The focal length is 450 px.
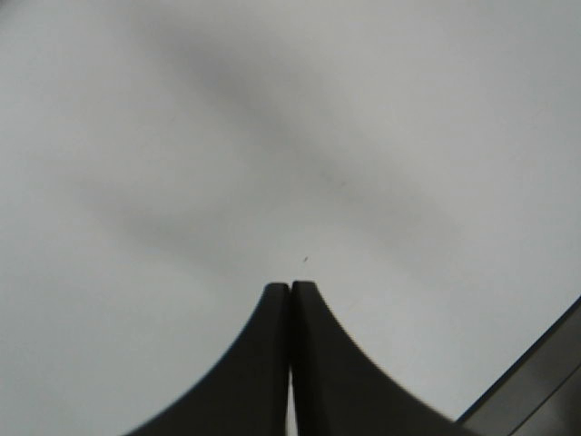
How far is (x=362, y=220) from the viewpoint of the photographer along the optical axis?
0.805ft

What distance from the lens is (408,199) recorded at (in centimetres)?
24.7

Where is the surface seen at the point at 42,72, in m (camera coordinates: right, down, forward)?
(-0.123, -0.063, 0.225)

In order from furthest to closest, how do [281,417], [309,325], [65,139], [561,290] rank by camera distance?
[561,290] > [65,139] > [309,325] > [281,417]

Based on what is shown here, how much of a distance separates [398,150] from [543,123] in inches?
3.27

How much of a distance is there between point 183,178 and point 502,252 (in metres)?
0.18

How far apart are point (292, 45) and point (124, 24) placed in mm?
85

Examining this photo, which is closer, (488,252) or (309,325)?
(309,325)

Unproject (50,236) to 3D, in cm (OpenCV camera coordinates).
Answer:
(-12.3, 2.0, 23.3)

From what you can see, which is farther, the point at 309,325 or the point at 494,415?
the point at 494,415

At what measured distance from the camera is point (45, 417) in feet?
0.79

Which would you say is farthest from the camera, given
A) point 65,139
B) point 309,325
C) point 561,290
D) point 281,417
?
point 561,290

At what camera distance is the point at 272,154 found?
23.9cm

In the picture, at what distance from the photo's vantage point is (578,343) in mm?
262

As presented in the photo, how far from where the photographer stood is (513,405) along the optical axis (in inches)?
10.32

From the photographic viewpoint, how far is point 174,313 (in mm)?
241

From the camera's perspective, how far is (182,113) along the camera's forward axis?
0.764 ft

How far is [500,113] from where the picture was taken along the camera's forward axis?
248mm

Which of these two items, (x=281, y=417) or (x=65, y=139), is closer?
(x=281, y=417)

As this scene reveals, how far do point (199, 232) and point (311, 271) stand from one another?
2.54 inches

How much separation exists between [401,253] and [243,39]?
0.14 m

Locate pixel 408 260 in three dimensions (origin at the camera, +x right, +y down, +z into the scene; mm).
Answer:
(66, 34, 249)

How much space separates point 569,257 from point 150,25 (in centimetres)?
26.1
